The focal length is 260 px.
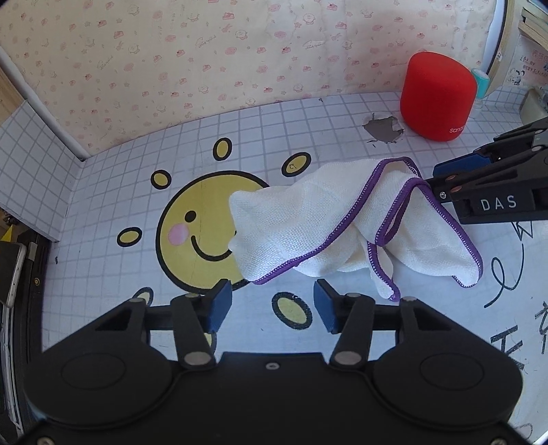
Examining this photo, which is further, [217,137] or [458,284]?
[217,137]

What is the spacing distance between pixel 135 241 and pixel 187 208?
6.2 centimetres

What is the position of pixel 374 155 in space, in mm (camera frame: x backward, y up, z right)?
(-225, 66, 99)

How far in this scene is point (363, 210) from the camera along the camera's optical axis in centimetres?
15.2

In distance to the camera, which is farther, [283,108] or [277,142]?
[283,108]

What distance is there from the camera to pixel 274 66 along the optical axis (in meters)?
0.238

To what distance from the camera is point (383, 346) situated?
14.7 centimetres

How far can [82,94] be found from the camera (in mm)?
211

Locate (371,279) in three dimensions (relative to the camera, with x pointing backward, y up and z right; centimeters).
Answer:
(-17.5, -4.1, 7.3)

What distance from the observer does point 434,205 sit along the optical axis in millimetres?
154

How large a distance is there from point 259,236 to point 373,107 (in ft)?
0.703

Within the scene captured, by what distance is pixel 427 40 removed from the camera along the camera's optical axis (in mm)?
187

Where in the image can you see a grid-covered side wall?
(31,171)

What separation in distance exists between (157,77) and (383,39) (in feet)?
0.817

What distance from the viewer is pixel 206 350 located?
0.062 m

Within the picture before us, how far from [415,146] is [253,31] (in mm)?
199

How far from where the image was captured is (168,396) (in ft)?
0.148

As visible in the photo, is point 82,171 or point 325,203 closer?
point 325,203
